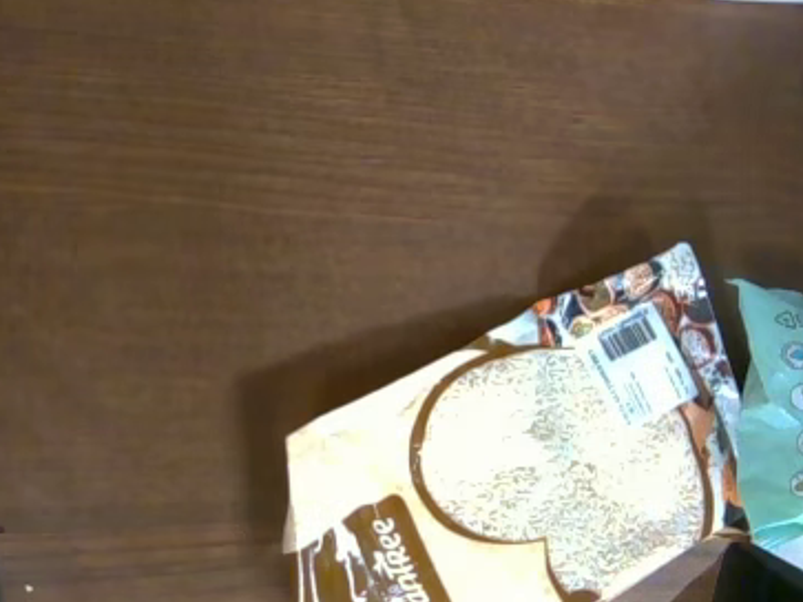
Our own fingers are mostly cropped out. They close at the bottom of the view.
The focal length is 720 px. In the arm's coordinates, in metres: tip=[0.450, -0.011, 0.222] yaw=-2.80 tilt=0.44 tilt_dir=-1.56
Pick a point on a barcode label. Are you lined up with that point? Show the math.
Barcode label: pixel (633, 355)
Going straight down, the gripper lands at: (281, 388)
Offset right in the image ≈ 0.162 m
Offset up in the image ≈ 0.016 m
Image right, in the arm's axes = (cos(yaw), sin(yaw)) = (cos(-2.80), sin(-2.80)) = (-0.942, -0.335)
Image up, in the arm's axes = (-sin(yaw), cos(yaw)) = (0.335, -0.942)
Move = offset right · image right + offset up · image up = 0.162 · (-0.942, -0.335) + 0.016 · (0.335, -0.942) = (-0.147, -0.069) m
New position = tip + move = (0.450, -0.011) + (-0.147, -0.069) = (0.303, -0.080) m
Distance to move = √((-0.147)² + (-0.069)²) = 0.162 m
Lined up (within 0.02 m)? 0.162 ≥ 0.02, so no
